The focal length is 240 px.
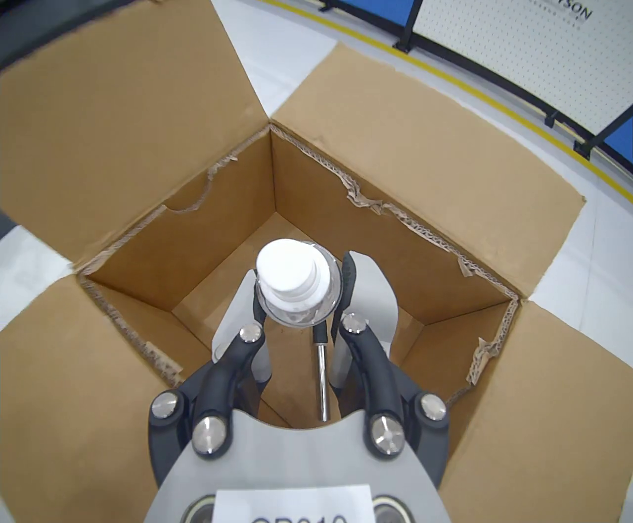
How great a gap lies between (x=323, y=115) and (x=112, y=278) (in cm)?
25.6

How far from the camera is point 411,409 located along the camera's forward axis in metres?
0.07

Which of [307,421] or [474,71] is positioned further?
[474,71]

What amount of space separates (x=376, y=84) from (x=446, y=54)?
2147mm

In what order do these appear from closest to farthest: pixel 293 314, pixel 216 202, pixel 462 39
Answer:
pixel 293 314
pixel 216 202
pixel 462 39

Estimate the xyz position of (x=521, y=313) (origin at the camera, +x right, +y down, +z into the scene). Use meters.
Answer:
(0.170, 0.045, 0.189)

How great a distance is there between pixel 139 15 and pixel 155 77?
43 millimetres

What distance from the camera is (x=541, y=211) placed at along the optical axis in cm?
21.1

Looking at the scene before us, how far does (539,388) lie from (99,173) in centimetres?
37.1

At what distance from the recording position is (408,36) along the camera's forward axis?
5.624ft

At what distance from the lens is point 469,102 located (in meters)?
1.59

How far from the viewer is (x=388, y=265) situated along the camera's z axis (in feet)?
0.98

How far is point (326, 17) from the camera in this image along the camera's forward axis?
1.85 meters

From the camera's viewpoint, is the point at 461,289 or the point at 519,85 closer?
the point at 461,289

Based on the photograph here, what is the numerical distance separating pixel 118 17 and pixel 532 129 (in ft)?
7.51

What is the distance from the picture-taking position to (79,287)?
17.6 cm

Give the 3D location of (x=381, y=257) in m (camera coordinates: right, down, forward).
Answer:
(0.084, 0.001, 0.298)

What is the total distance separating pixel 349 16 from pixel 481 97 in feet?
4.23

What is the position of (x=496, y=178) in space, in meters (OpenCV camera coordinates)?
(0.173, -0.075, 0.218)

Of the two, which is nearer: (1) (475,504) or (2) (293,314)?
(2) (293,314)

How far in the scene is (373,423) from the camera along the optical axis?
59 millimetres

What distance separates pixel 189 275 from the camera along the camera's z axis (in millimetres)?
309

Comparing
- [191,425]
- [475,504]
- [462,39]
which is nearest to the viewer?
[191,425]
